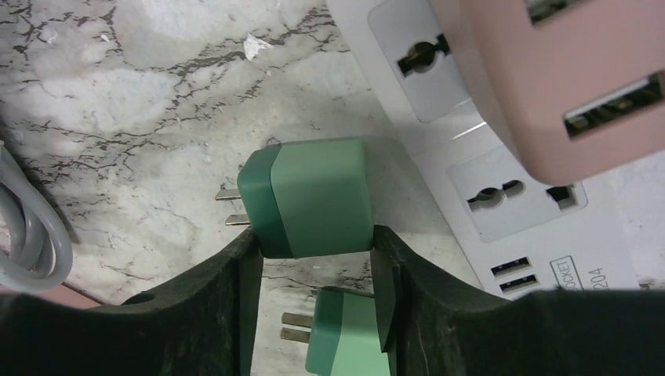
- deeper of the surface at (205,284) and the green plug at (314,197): the green plug at (314,197)
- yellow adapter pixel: can't see any yellow adapter
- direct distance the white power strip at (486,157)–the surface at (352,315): 10 cm
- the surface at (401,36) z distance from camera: 9 cm
